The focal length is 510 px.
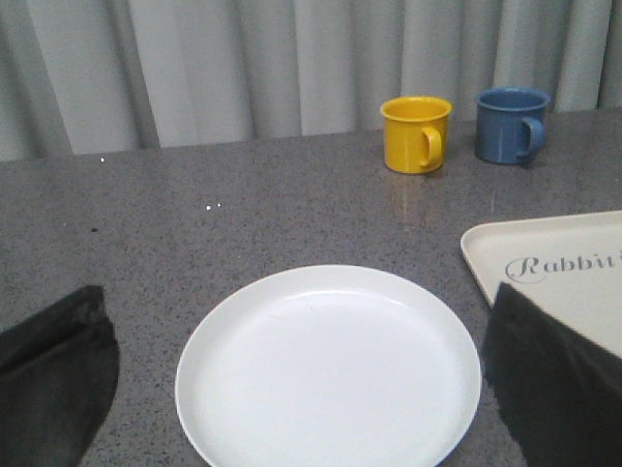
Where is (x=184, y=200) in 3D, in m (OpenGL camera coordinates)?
(-0.140, 0.037, -0.561)

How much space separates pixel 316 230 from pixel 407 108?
0.202 m

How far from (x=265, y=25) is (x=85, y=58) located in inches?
8.98

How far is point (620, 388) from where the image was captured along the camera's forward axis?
0.227 feet

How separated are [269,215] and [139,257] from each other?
0.131 meters

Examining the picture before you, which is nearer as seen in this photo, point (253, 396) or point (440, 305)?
point (253, 396)

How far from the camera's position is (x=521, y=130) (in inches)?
21.33

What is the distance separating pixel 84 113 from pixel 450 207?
0.484m

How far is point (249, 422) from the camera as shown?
1.020 feet

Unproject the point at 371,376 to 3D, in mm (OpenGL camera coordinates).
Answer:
(39, -92, -333)

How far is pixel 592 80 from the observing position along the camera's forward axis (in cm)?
67.4

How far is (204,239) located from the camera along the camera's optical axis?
0.488 meters

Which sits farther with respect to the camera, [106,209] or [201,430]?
[106,209]

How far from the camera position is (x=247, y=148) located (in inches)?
26.60

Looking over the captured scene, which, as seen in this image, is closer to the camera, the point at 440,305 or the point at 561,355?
the point at 561,355

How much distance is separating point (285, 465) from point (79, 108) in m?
0.554

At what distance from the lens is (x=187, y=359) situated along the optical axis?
0.334 m

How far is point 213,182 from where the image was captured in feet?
1.948

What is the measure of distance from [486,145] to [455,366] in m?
0.326

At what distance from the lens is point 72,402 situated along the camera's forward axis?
0.083 meters

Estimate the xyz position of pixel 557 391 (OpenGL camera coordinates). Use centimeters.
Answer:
(3.8, -2.4, -8.1)

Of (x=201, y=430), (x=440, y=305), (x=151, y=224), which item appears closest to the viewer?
(x=201, y=430)

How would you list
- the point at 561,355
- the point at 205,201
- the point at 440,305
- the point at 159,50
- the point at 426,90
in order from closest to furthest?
the point at 561,355
the point at 440,305
the point at 205,201
the point at 159,50
the point at 426,90
